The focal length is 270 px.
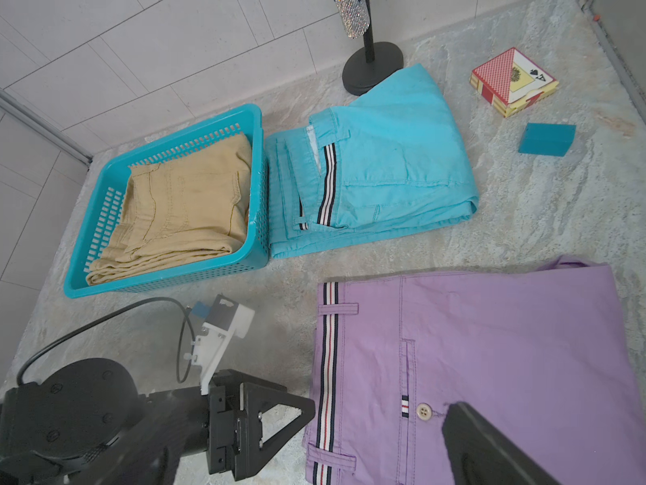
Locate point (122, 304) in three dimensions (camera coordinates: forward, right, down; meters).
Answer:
(0.512, -0.386, 0.112)

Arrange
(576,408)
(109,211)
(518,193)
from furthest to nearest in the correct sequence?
(109,211)
(518,193)
(576,408)

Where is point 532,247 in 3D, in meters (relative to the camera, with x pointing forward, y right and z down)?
(0.334, 0.254, 0.006)

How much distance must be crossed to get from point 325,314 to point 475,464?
0.951 ft

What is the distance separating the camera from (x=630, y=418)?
25.1cm

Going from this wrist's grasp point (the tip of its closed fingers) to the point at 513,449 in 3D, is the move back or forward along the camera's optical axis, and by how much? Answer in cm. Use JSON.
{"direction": "back", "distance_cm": 2.4}

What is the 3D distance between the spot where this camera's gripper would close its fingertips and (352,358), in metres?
0.260

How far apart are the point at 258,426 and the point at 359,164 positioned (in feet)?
1.089

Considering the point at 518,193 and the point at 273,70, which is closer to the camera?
the point at 518,193

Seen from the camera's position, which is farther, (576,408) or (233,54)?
(233,54)

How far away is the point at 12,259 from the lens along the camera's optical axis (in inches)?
25.49

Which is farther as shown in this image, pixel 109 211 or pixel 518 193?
pixel 109 211

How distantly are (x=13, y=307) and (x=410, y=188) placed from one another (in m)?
0.924

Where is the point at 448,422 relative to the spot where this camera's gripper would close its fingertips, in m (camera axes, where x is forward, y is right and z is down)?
(0.002, 0.046, 0.007)

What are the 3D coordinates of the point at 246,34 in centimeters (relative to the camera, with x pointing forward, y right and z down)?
(54.0, -15.0, -37.9)

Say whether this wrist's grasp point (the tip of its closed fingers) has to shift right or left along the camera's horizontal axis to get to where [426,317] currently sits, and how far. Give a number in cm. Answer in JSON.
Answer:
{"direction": "right", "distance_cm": 12.8}

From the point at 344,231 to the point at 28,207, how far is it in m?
0.855

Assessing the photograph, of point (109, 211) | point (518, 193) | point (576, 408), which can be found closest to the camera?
point (576, 408)

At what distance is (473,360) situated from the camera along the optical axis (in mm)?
302

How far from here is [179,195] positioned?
46.4cm

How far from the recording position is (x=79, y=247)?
0.459 m

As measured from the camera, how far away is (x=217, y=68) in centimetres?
59.5

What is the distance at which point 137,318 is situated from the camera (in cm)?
48.8

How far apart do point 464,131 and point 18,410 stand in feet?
1.785

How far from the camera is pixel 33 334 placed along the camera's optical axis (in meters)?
0.569

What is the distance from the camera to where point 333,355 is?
1.133 ft

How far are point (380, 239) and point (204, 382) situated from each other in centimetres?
27.3
